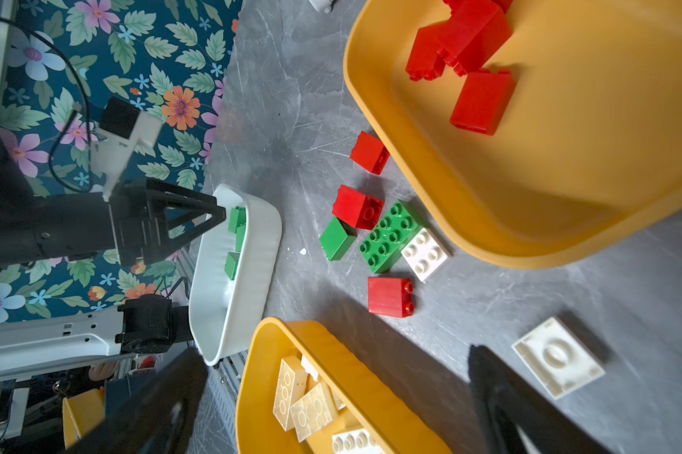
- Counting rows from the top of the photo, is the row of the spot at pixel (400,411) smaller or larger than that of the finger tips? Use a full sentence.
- The row number is larger for the spot at pixel (400,411).
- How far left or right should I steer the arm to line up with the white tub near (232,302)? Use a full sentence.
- I need to move sideways to line up with the white tub near (232,302), and the move is 5 inches left.
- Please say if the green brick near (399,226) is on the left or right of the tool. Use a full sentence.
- To grasp the green brick near (399,226), the jaws have to slide right.
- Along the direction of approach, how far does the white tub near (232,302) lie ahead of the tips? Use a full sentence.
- Looking down the gripper's axis, the fingertips are behind the white tub near (232,302) by 8 inches.
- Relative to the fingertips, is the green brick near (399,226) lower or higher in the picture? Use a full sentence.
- In the picture, the green brick near (399,226) appears higher than the fingertips.
